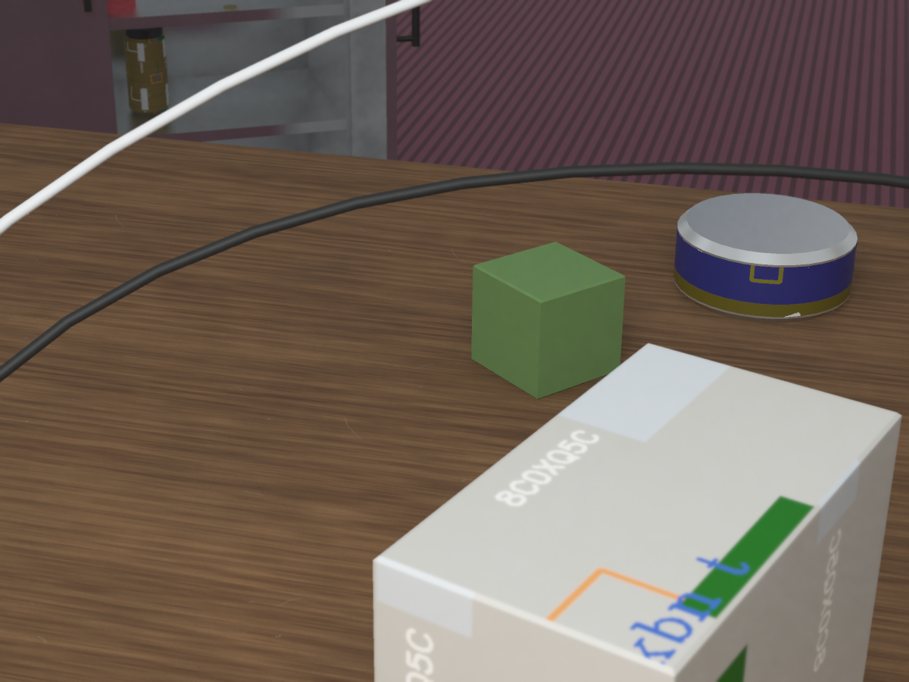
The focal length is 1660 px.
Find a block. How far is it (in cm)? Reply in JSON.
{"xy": [547, 318], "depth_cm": 68.6}
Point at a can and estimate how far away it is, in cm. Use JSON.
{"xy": [764, 258], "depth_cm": 75.7}
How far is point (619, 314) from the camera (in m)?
0.71
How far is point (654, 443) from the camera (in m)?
0.32
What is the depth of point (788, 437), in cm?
32.6
